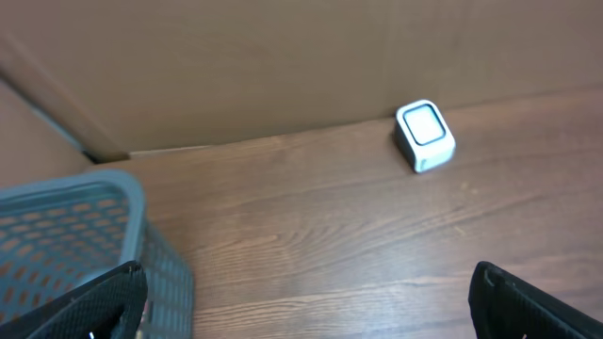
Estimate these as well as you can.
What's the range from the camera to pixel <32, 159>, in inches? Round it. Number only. 26
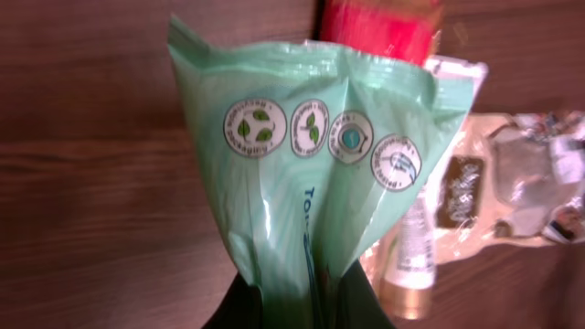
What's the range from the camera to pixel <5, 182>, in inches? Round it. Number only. 6
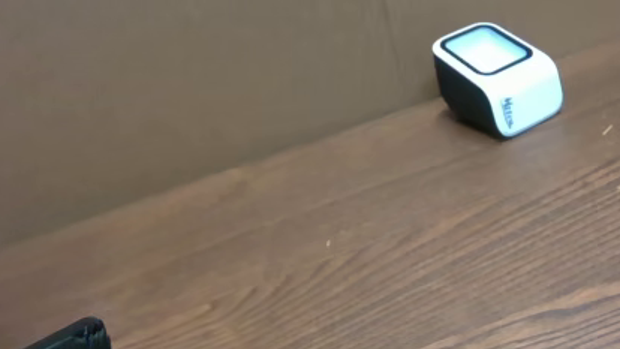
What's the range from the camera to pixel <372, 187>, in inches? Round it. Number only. 19
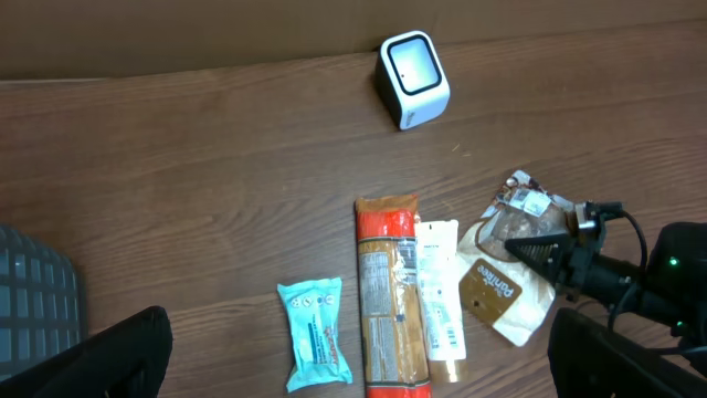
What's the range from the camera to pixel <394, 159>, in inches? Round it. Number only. 23
